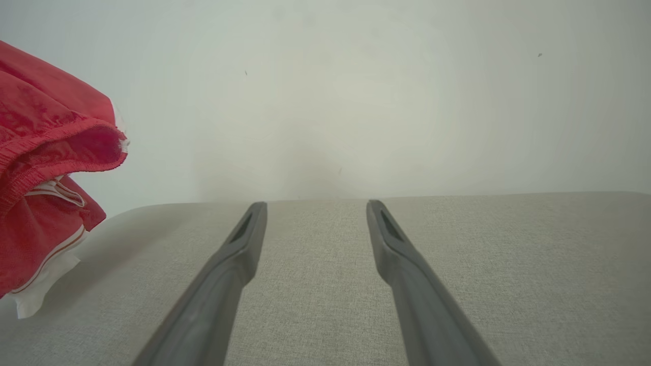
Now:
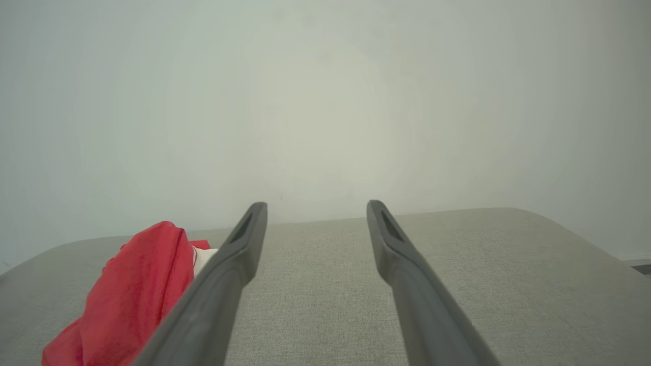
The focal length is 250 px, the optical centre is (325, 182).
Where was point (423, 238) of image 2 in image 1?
[534, 225]
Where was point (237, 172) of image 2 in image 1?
[297, 142]
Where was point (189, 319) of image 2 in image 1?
on the gripper
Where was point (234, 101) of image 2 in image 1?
[295, 63]
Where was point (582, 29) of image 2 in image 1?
out of view
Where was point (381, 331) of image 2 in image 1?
[502, 346]
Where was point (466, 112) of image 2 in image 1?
[586, 67]
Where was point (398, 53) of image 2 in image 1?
out of view
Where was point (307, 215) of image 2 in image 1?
[371, 191]
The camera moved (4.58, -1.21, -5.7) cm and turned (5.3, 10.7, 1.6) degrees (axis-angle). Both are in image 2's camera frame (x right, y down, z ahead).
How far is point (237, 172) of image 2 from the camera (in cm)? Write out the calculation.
Match in image 1: (297, 142)
Lens distortion: small
Corrected for the turn = (297, 142) rotated by (-5.3, -10.7, -1.6) degrees = (248, 166)
Parallax in x = 248 - 237 = 11 px
Pixels from centre = 248 - 325 = -77 px
Depth = (focal length * move right - pixels from centre * move ahead) / parallax = (250 * 4.58 - (-77) * (-5.7)) / 11 = (1145 - 438.9) / 11 = 706.1 / 11 = 64.2 cm
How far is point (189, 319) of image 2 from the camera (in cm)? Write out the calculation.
Match in image 1: it moves with the camera, so can't triangulate
Depth by eye ≈ 5.9 cm
